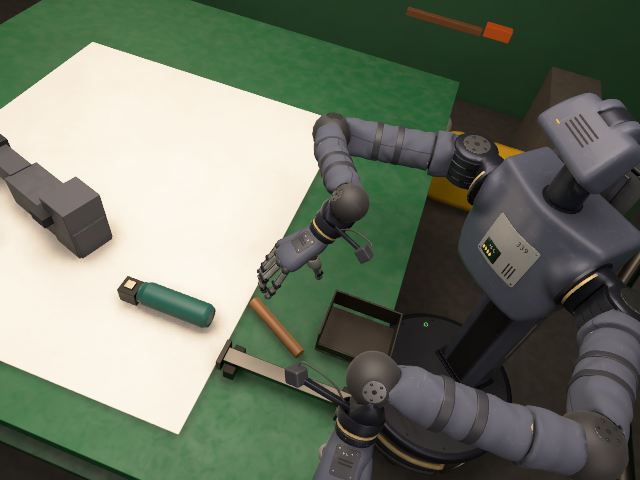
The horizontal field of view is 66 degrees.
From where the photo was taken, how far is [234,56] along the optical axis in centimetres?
191.3

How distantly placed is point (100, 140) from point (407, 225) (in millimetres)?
976

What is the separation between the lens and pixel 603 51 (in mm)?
2763

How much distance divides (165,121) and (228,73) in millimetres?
366

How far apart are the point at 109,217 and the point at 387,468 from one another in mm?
1252

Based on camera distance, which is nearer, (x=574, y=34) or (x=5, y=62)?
(x=5, y=62)

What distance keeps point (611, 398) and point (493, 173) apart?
513 millimetres

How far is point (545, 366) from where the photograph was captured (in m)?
2.073

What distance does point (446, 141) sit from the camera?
3.623ft

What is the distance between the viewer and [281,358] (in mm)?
1146

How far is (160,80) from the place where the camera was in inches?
68.67

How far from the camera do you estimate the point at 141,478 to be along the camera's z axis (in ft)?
3.122

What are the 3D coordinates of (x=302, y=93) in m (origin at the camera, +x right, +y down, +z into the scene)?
(-0.065, -0.543, 1.818)

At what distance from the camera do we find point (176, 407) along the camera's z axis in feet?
3.405

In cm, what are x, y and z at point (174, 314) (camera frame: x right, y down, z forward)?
(-33.5, 17.2, 113.2)

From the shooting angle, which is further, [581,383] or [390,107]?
[390,107]

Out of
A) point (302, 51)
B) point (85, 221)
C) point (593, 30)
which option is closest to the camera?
point (85, 221)

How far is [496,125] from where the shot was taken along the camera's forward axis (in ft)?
10.281

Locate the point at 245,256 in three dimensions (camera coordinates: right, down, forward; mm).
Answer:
(-199, 44, 1308)

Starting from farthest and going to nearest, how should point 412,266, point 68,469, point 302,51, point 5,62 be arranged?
point 412,266
point 302,51
point 5,62
point 68,469

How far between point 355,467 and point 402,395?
0.125 meters

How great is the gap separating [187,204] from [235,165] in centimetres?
21.4
